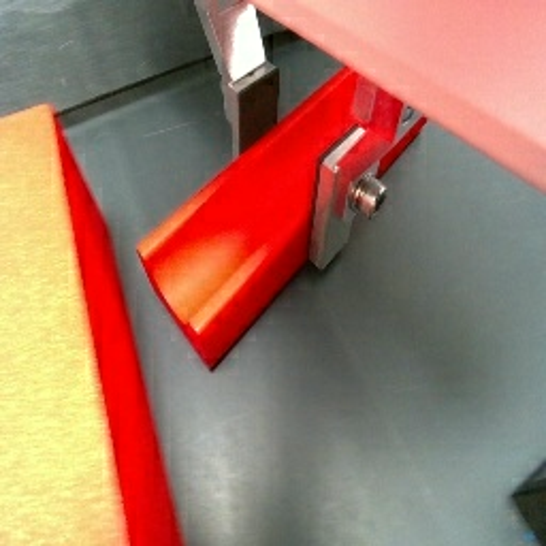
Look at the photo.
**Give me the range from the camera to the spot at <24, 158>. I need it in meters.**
About 0.102 meters.

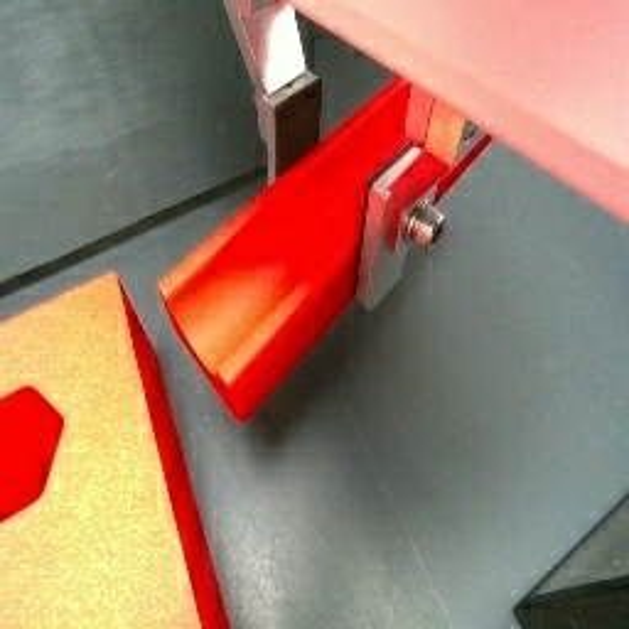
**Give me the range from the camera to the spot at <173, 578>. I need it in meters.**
About 0.105 meters.

